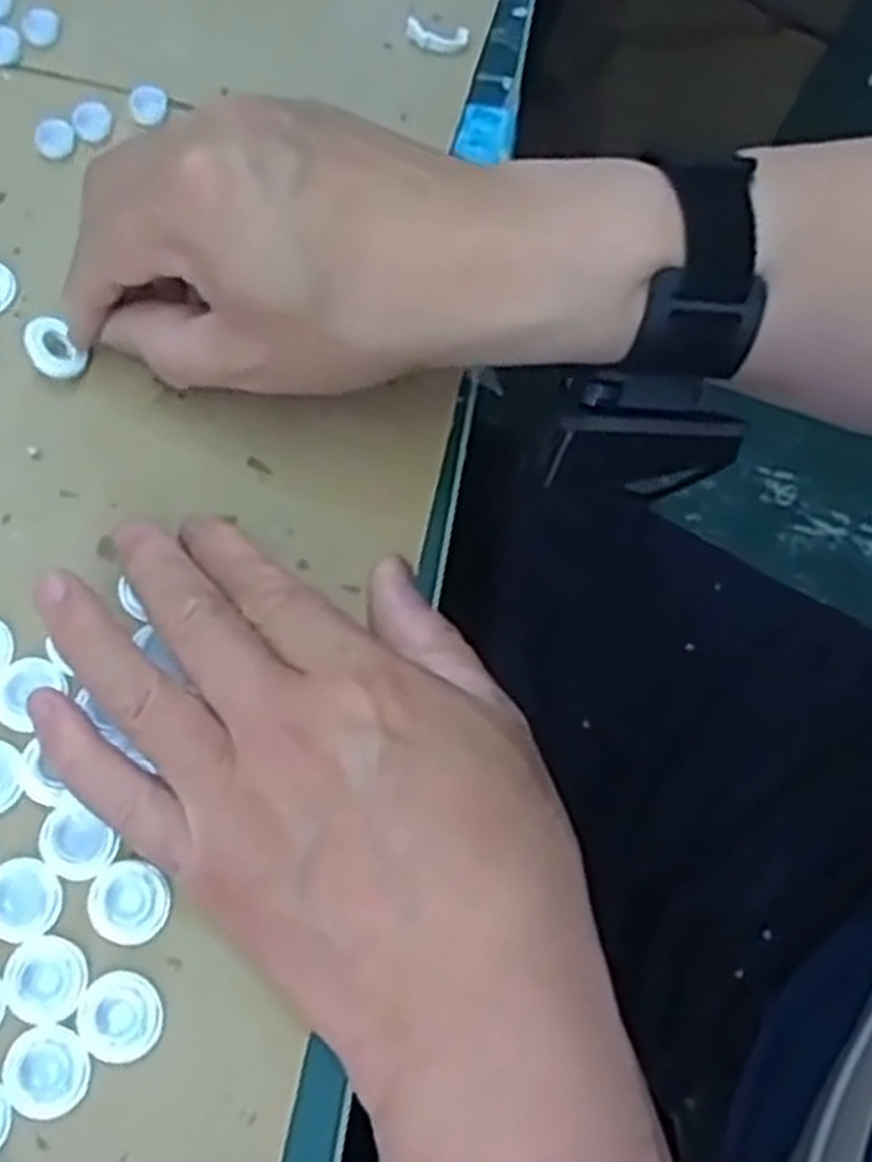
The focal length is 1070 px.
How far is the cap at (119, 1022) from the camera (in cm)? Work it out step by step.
Opposite edges: (119, 970), (119, 1064)
Physical size ≈ 2.6 cm
Size in the image = 1064 - 970 = 94 px
Distance = focal length × physical size / size in the image = 1070 × 2.6 / 94 = 29.6 cm
